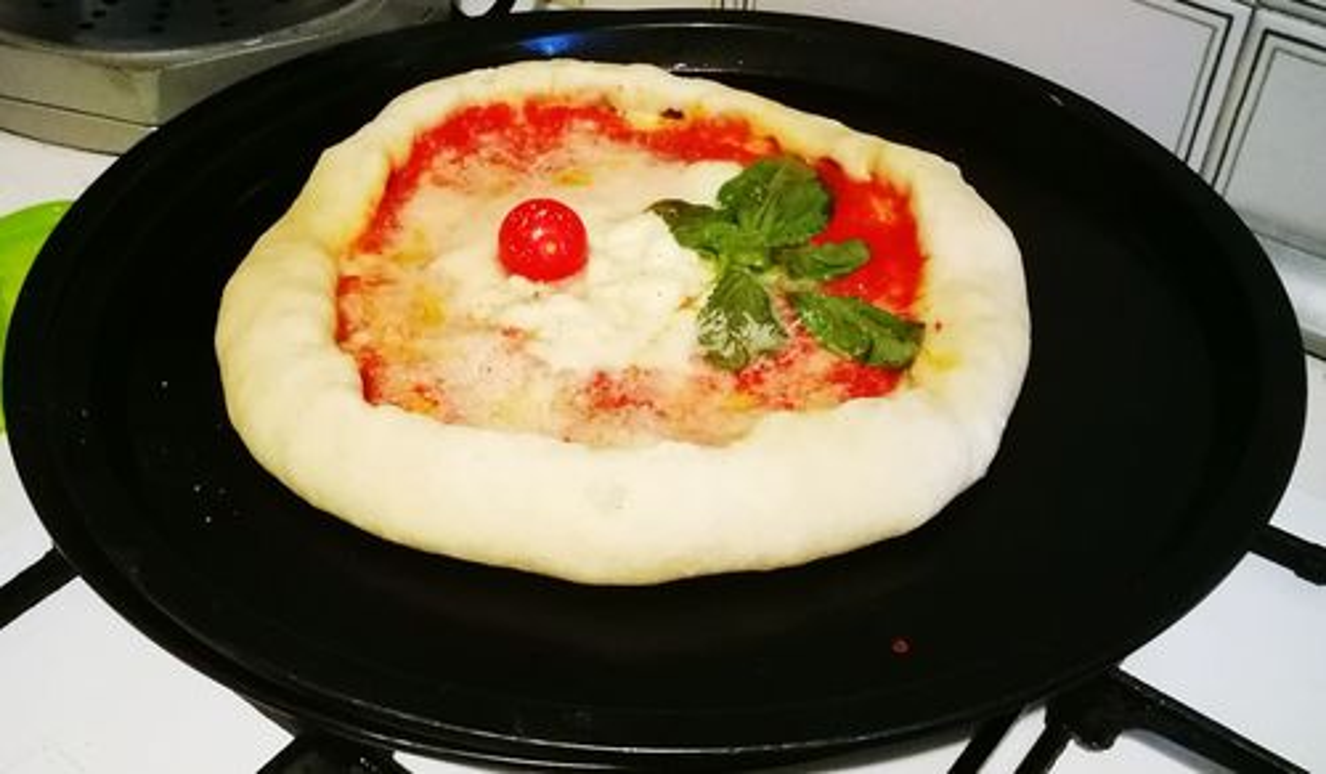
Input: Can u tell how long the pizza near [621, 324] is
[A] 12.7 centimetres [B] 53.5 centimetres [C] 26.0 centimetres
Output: [C]
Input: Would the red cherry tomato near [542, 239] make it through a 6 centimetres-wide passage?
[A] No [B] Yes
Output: [B]
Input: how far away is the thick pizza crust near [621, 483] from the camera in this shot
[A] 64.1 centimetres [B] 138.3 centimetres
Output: [A]
